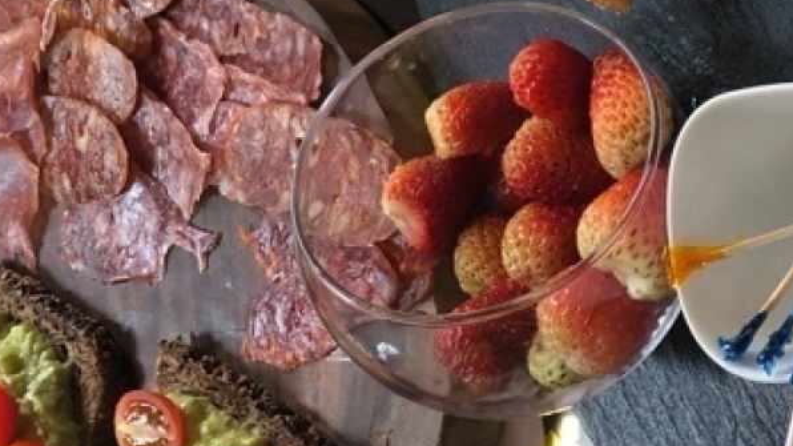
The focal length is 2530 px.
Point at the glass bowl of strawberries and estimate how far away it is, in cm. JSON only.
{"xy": [491, 211], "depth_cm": 56.7}
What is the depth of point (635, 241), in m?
0.527
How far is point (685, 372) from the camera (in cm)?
57.0
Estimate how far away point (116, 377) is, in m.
0.676
